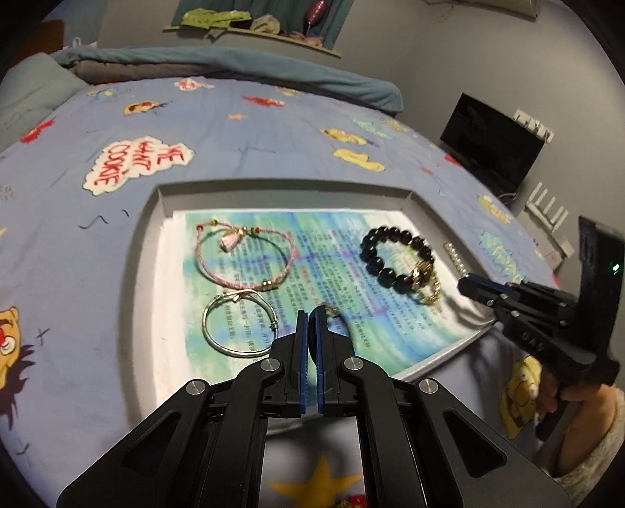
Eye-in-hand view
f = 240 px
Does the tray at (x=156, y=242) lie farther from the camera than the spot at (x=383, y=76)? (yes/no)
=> no
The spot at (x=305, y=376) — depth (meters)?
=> 0.072 meters
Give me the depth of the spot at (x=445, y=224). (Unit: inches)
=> 9.8 inches
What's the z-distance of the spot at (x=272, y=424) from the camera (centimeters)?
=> 9.3 centimeters
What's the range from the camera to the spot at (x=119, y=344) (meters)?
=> 0.080 meters
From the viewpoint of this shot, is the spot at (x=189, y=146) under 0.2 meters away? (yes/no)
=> no
